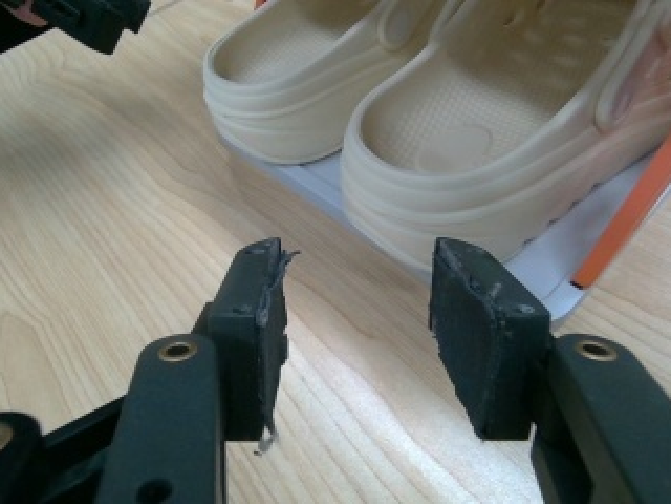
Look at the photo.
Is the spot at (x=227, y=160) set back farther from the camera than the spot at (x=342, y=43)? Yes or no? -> Yes
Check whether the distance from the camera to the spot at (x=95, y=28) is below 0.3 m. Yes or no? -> Yes
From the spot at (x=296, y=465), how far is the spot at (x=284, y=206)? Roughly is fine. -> Approximately 0.13 m.
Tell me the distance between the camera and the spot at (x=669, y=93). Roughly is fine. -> I'd estimate 0.20 m.
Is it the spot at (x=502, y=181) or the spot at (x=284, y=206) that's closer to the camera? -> The nearer one is the spot at (x=502, y=181).
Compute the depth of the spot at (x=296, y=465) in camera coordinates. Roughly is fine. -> The spot at (x=296, y=465) sits about 0.17 m away.
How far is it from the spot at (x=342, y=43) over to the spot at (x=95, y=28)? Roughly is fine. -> Straight line: 0.13 m.
